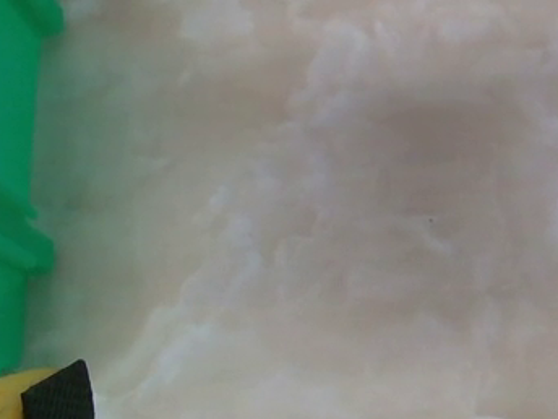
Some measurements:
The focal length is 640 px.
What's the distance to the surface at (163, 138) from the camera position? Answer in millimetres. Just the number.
232

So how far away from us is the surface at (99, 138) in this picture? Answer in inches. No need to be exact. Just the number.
9

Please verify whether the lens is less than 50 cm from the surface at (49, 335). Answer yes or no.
yes

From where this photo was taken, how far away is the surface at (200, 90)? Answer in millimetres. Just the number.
237

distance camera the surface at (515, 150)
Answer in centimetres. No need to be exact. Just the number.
22

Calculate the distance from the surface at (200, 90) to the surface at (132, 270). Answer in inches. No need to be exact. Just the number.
3

